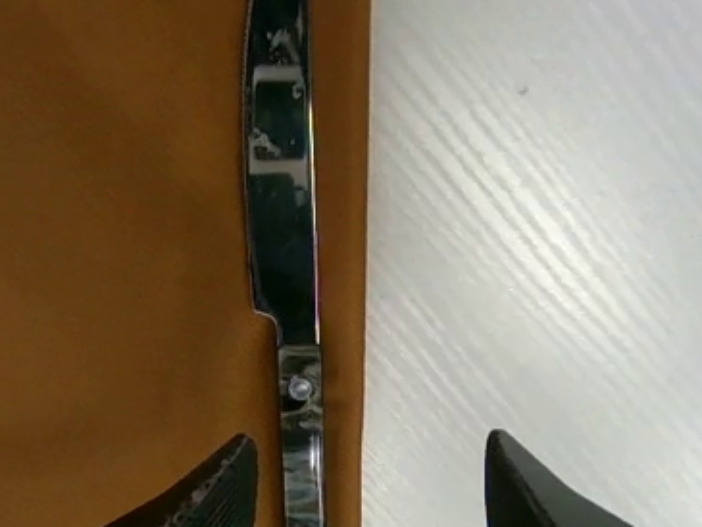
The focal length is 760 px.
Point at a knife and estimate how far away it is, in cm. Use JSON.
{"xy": [281, 231], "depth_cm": 19.9}
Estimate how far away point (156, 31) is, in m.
0.18
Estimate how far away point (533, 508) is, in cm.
9.9
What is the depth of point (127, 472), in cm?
21.4
